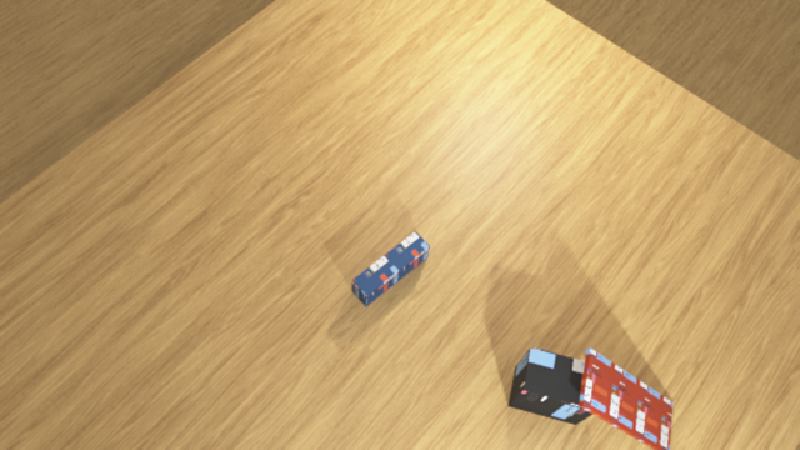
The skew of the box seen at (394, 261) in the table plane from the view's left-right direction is 41 degrees.
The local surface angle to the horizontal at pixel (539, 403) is 90 degrees.
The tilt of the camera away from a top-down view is 27 degrees.
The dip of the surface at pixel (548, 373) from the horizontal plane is 0 degrees.
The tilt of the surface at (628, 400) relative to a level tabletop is 38 degrees.
